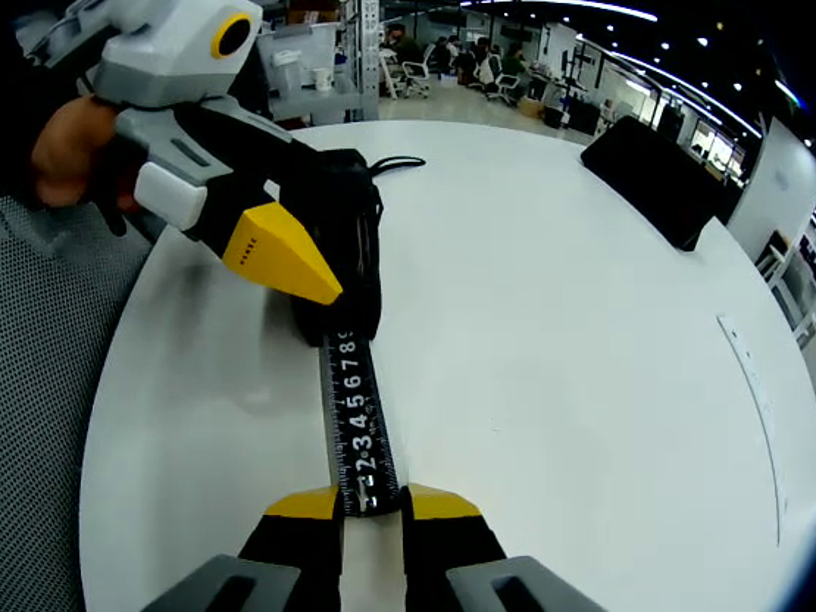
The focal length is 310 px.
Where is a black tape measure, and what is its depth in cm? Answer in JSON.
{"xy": [356, 428], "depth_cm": 12.8}
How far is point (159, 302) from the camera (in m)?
0.197
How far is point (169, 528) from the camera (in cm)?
11.1
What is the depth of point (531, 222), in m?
0.239
